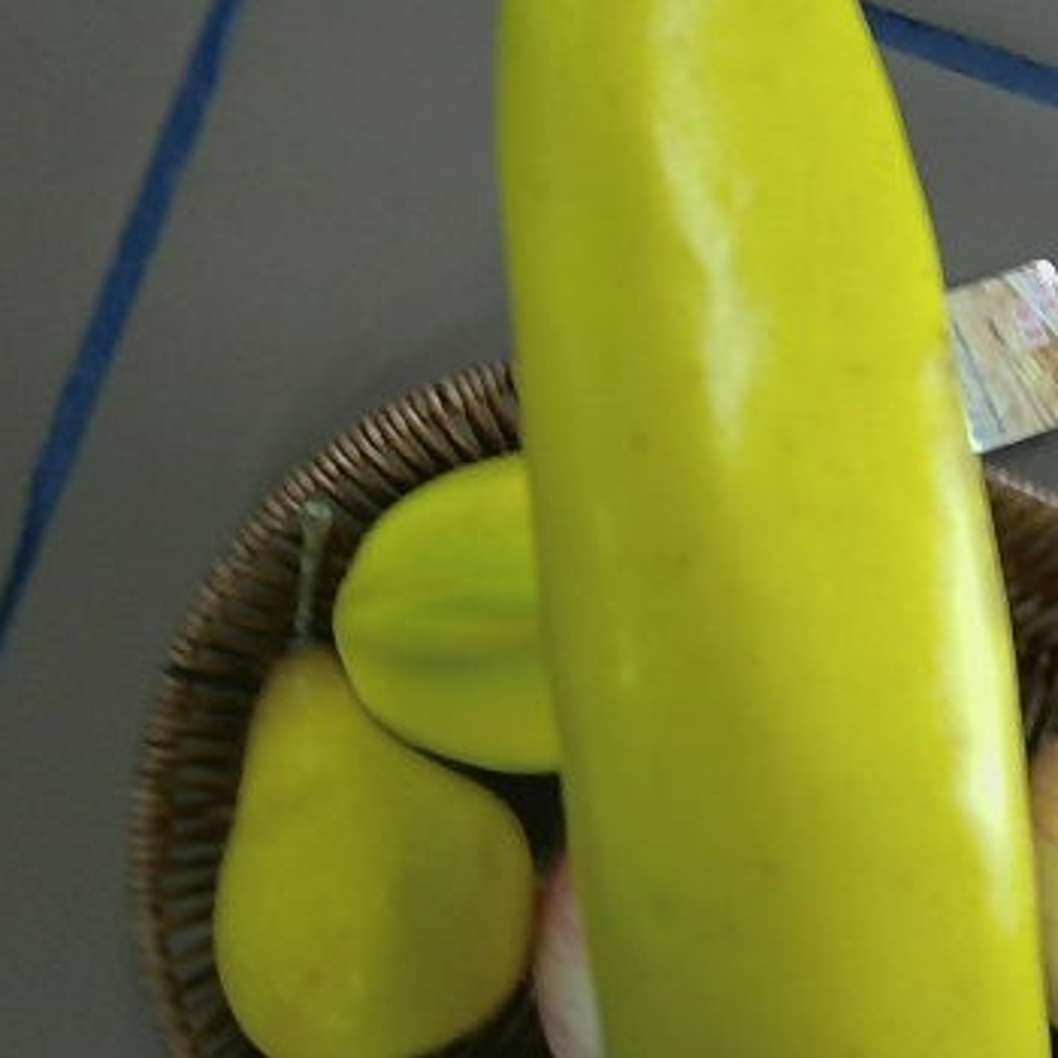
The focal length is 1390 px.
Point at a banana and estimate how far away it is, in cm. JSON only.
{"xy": [775, 606], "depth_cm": 11.1}
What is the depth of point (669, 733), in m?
0.114
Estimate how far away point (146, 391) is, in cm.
38.3
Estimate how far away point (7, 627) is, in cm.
38.2
